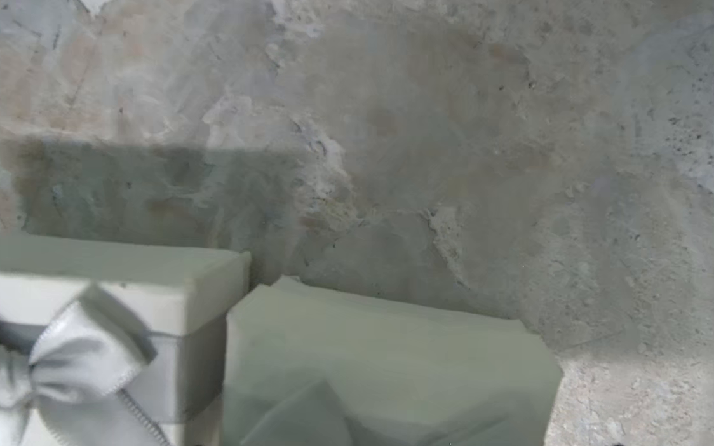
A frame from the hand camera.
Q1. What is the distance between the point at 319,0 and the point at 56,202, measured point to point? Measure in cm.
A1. 10 centimeters or so.

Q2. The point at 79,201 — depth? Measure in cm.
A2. About 14 centimeters.

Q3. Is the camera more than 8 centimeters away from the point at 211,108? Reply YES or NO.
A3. YES.

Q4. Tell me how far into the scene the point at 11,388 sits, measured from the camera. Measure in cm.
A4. Depth: 11 centimeters.

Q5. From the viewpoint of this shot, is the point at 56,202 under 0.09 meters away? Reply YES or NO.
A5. NO.

